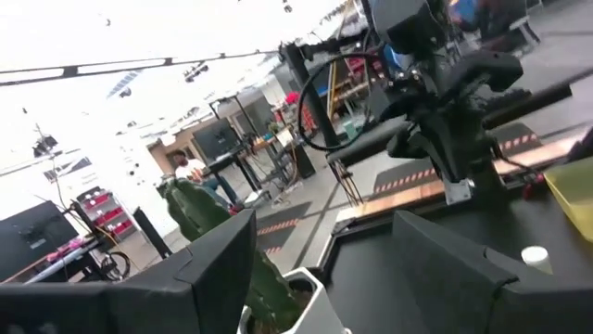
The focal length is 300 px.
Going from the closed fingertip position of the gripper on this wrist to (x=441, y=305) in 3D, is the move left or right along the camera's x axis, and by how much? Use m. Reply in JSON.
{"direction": "right", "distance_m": 0.027}

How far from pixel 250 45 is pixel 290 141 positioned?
1676mm

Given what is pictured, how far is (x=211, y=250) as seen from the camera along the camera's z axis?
0.073m

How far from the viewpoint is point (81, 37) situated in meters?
3.405

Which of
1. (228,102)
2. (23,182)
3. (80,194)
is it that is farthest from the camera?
(228,102)

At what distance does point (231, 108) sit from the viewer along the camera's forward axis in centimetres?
518.7

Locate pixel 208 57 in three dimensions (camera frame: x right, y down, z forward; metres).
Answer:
(-1.390, -1.720, 4.606)

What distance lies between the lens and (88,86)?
4.375m

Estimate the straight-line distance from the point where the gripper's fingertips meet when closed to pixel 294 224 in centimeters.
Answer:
323.6

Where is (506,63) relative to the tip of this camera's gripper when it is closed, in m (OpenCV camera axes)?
(0.192, -0.123, 0.180)

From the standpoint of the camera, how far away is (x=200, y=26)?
4203 mm

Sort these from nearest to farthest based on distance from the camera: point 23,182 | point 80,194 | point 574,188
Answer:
1. point 574,188
2. point 23,182
3. point 80,194

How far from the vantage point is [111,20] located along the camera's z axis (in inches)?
136.26

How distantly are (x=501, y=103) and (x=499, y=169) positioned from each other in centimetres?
31.2

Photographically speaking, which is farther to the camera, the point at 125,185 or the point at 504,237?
the point at 125,185

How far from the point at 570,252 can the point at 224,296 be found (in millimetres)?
530

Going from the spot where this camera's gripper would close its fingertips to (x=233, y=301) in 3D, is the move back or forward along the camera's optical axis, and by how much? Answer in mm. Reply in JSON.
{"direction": "back", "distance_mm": 29}

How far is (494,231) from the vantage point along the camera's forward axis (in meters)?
0.525

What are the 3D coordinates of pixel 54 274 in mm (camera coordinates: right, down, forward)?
(-2140, 912, 2591)

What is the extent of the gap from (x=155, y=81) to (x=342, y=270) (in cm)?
521.0

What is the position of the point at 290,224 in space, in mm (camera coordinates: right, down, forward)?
(-97, 616, 3354)

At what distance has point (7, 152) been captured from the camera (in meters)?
3.887

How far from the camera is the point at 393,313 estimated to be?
476 millimetres

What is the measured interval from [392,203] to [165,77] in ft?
16.816

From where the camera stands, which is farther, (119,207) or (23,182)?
(119,207)

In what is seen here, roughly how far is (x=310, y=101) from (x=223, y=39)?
162.73 inches

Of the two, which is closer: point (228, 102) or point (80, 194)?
point (80, 194)
